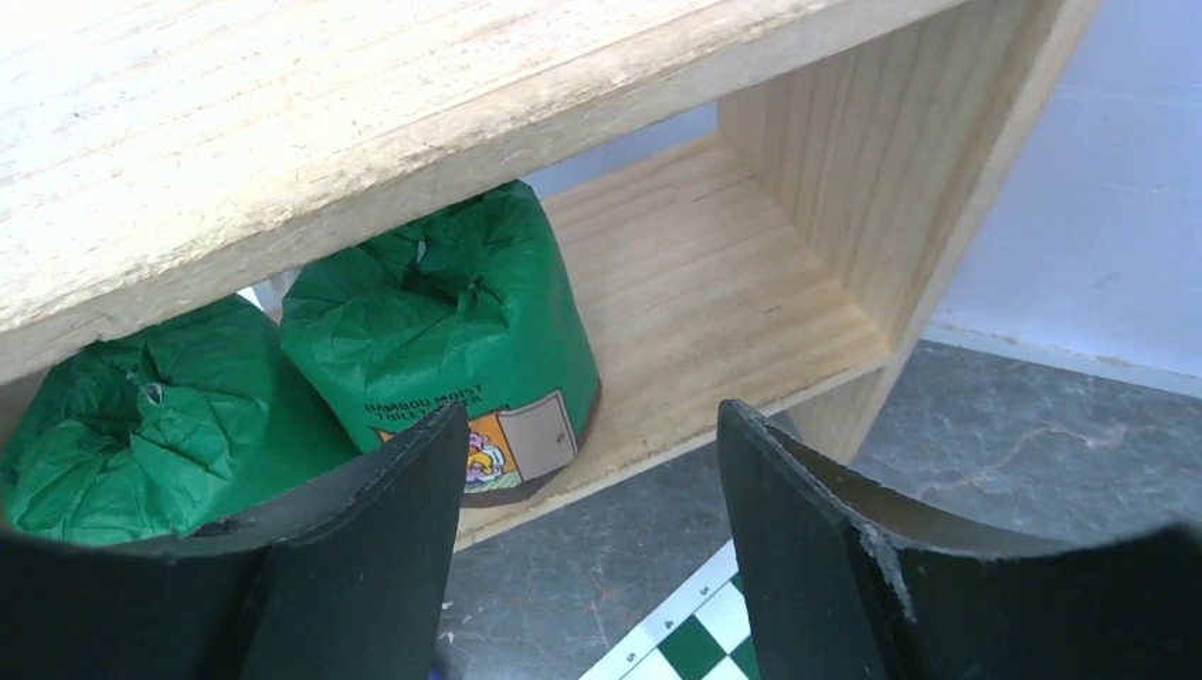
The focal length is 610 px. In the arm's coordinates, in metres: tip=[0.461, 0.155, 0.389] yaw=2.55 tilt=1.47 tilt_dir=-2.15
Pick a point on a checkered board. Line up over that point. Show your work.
Checkered board: at (691, 641)
Where the gripper would land: (671, 634)
Offset right in the image ~ 0.014 m
Offset up in the image ~ -0.005 m
Image right, in the arm's axes = (cos(yaw), sin(yaw)) = (cos(2.55), sin(2.55)) = (-0.830, 0.558)
Image up, in the arm's axes = (-sin(yaw), cos(yaw)) = (-0.558, -0.830)
Move = offset right * image right + offset up * image up = 0.014 * (-0.830, 0.558) + (-0.005) * (-0.558, -0.830) = (-0.009, 0.012) m
New position = tip + move = (0.461, 0.155) + (-0.009, 0.012) = (0.452, 0.167) m
Distance to move = sqrt((-0.009)**2 + 0.012**2) = 0.015 m
Lined up already (within 0.02 m)? 0.015 < 0.02, so yes
